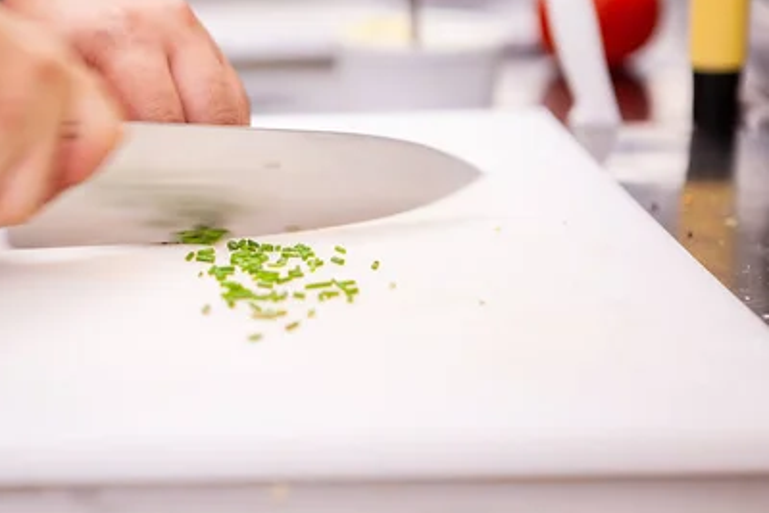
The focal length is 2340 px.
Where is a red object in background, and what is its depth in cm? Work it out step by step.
Pixel: (616, 14)
Opposite edges: (539, 22), (660, 8)
Apparent span = √((660 - 539)² + (22 - 8)²) = 122 px
Physical span ≈ 7.3 cm
Distance = focal length × physical span / apparent span = 2340 × 7.3 / 122 = 140.0 cm
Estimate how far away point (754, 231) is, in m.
1.084
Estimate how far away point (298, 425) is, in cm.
83.6
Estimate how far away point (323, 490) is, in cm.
82.7
